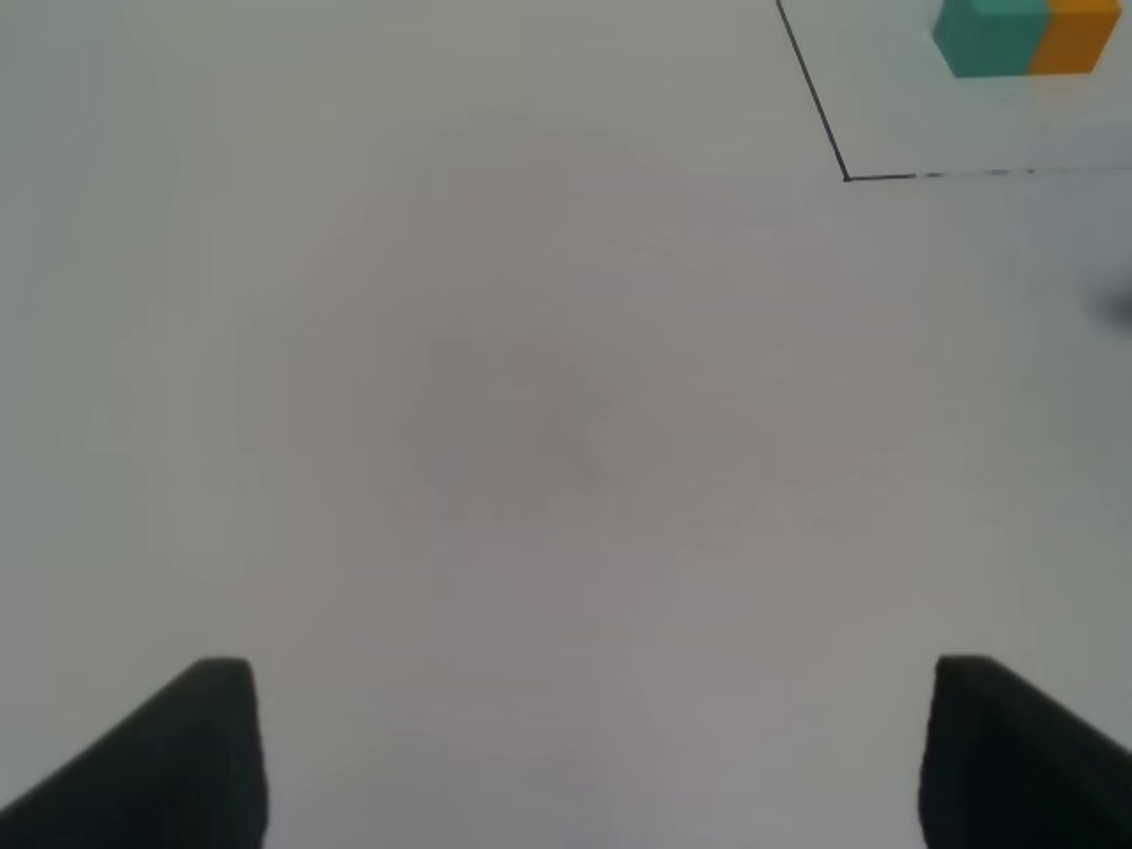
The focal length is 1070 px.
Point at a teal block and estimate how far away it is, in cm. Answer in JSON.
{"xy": [984, 36], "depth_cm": 53.9}
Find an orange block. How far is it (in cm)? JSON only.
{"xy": [1079, 30], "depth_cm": 54.1}
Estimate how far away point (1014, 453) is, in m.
0.42
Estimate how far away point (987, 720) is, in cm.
10.8
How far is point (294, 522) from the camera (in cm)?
38.5
